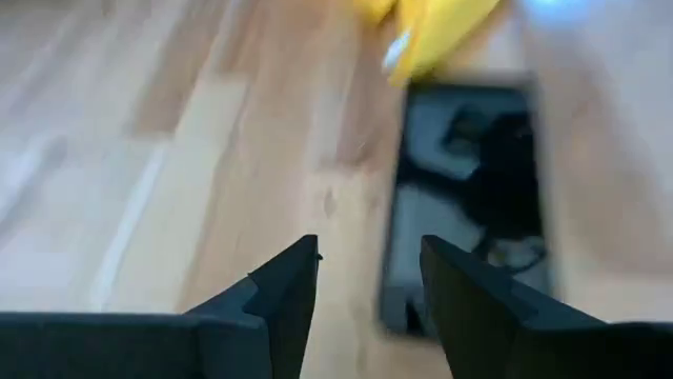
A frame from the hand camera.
depth reading for point column 285, row 292 (centimetres): 7
distance camera to point column 46, row 134 (centimetres): 23
direct distance point column 555, row 51–point column 180, row 259 (centimetres): 28
depth reading for point column 180, row 259 (centimetres): 18
front-most of point column 150, row 32, point column 555, row 51: point column 555, row 51
dist point column 326, row 56 to point column 46, row 134 (centimetres): 20
more distant of point column 326, row 56 / point column 252, row 146: point column 326, row 56
distance point column 285, row 292 to point column 150, row 32 (centimetres): 31
